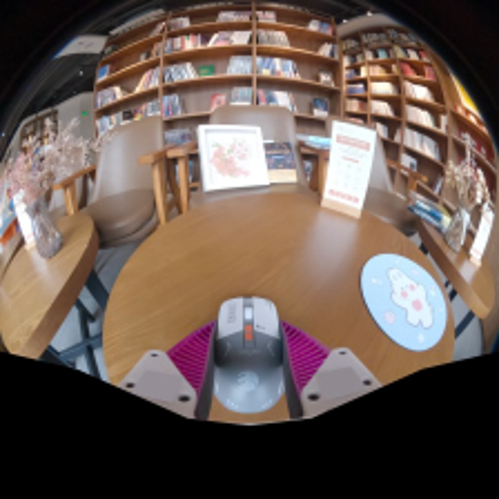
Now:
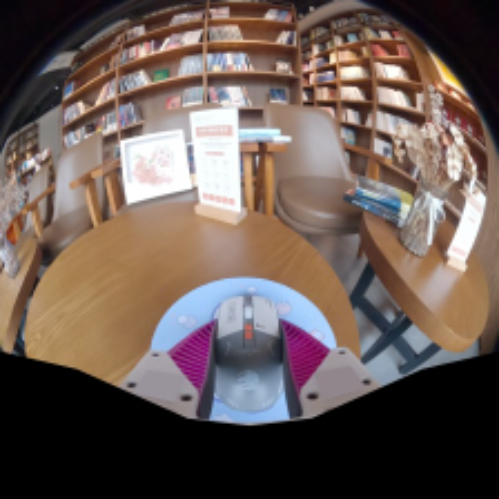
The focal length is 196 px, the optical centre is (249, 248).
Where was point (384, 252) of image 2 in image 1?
[440, 247]
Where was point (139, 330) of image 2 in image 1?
[344, 293]
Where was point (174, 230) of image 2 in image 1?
[311, 216]
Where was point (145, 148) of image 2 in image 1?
[224, 138]
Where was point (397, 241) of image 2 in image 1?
[444, 241]
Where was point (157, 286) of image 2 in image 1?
[334, 258]
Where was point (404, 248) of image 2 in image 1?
[447, 246]
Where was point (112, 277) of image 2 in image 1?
[279, 251]
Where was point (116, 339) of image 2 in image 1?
[327, 305]
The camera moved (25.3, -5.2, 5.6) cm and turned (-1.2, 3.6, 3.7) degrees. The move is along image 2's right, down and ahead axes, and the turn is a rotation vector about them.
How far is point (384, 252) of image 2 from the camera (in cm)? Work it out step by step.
Match in image 1: (440, 247)
Lens distortion: too large to triangulate
Depth by eye ≈ 30.7 cm
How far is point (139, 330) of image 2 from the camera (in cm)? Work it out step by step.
Match in image 1: (344, 293)
Lens distortion: too large to triangulate
Depth by eye ≈ 19.4 cm
